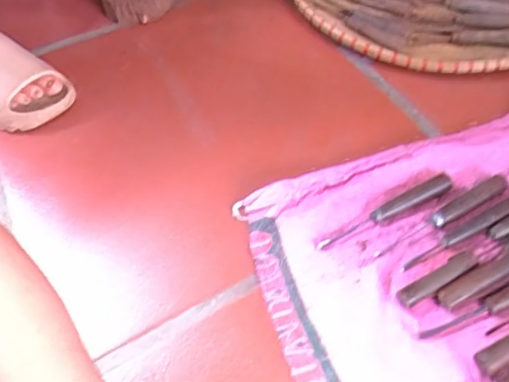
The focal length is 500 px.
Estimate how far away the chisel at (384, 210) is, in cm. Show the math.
Endpoints: (316, 247), (451, 179)
True span ≈ 17.3 cm
Span in the image = √((451 - 316)² + (247 - 179)²) = 151 px
Distance = focal length · true span / span in the image = 500 · 17.3 / 151 = 57.3 cm
